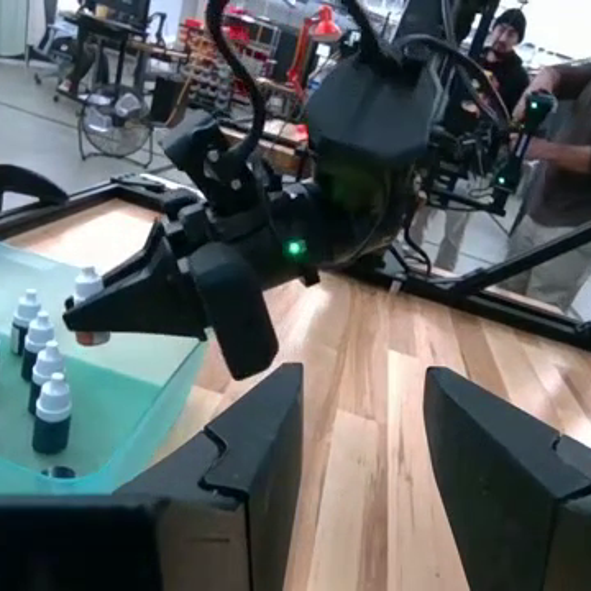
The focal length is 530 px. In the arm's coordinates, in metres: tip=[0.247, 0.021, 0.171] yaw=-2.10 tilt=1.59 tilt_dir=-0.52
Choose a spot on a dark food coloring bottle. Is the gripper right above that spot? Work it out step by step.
Dark food coloring bottle: at (53, 403)
Going straight down, the gripper lands: below the image
Error right in the image ≈ -0.132 m
Error up in the image ≈ 0.166 m
Image right, in the arm's axes = (cos(yaw), sin(yaw)) = (cos(-2.10), sin(-2.10)) = (-0.505, -0.863)
Image up, in the arm's axes = (-sin(yaw), cos(yaw)) = (0.863, -0.505)
Move = error right * image right + error up * image up = -0.132 * (-0.505, -0.863) + 0.166 * (0.863, -0.505) = (0.210, 0.030) m
Target = tip + move = (0.247, 0.021) + (0.210, 0.030) = (0.457, 0.051) m
Length of the move = sqrt(0.210^2 + 0.030^2) = 0.212 m
Lined up (within 0.02 m)? 0.212 >= 0.02, so no
